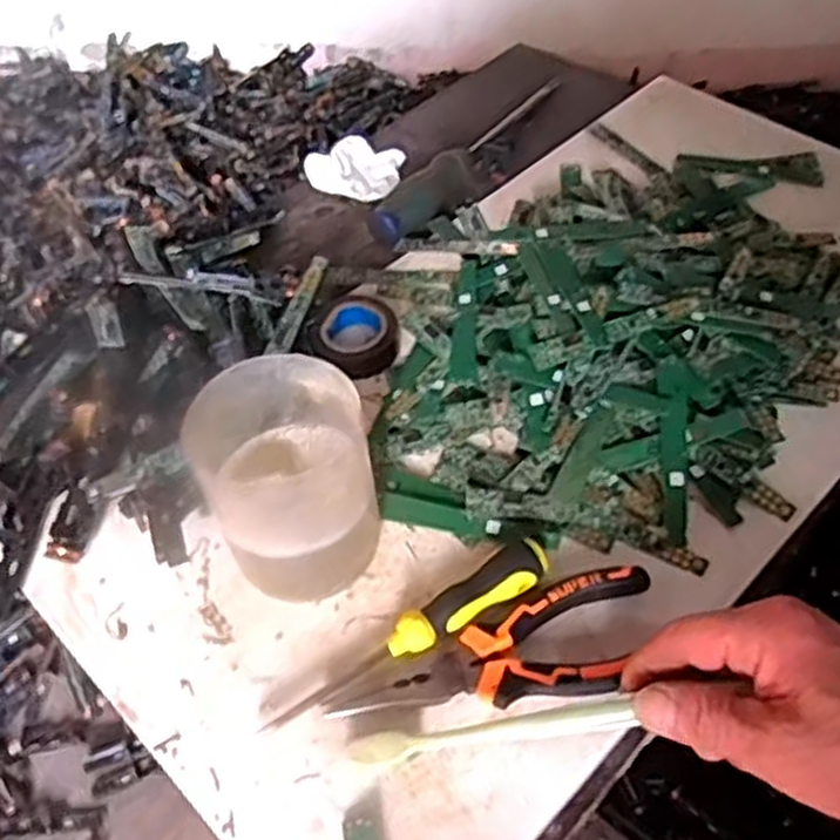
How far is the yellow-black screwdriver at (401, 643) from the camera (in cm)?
41.4
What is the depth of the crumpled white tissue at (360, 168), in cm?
66.1
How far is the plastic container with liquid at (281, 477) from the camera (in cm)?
41.8
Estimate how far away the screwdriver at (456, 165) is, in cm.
65.7
